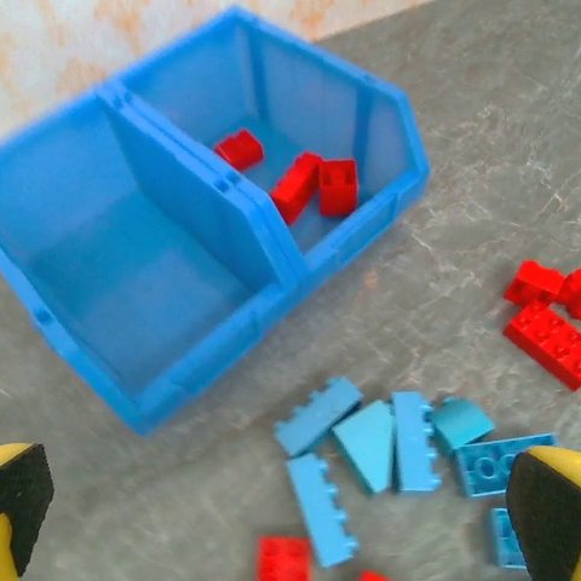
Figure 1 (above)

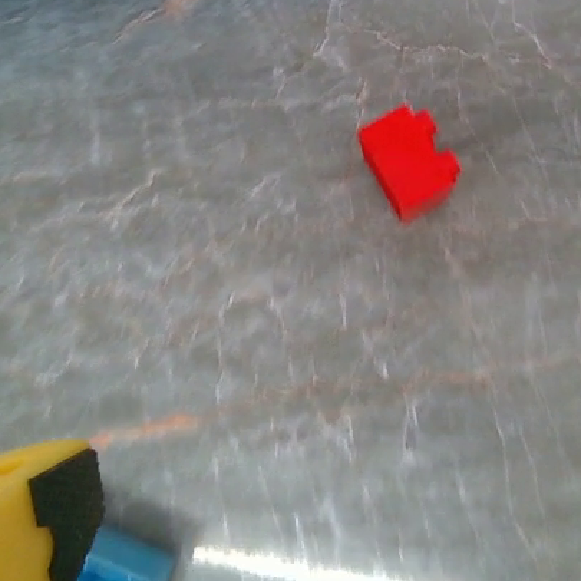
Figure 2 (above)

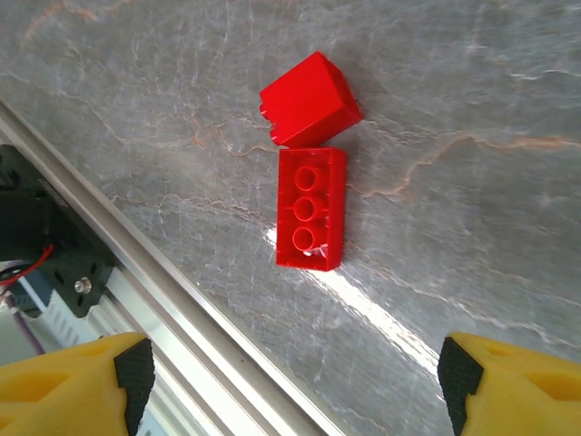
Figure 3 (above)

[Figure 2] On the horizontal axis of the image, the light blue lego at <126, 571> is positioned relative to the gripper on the left.
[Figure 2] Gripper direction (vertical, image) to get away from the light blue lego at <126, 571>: up.
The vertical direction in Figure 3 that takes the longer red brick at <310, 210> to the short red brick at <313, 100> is up.
